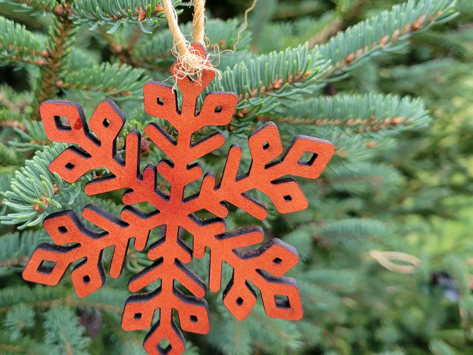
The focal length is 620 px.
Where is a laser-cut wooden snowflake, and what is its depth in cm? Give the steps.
Pixel: (176, 211)
Endpoints: (51, 163), (296, 258)
Size in pixels = sqrt((296 - 51)^2 + (258 - 163)^2) = 263 px
True size: about 8.0 cm
Depth = focal length * true size / size in pixels = 620 * 8.0 / 263 = 18.9 cm
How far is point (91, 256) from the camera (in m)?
0.19
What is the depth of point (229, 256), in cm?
19.5
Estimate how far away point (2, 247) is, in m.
0.22
